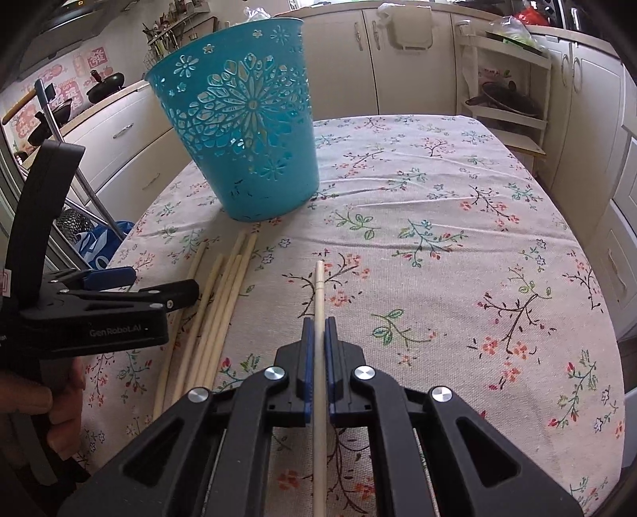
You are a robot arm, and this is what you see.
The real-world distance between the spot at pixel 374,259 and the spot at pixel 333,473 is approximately 128 mm.
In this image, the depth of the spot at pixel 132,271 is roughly 190 mm.
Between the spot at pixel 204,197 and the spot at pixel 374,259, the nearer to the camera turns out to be the spot at pixel 374,259.
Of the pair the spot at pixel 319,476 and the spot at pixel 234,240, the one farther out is the spot at pixel 234,240.
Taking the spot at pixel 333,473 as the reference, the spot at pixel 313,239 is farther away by 101 mm.
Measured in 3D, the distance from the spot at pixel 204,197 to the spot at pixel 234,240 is 113 mm.
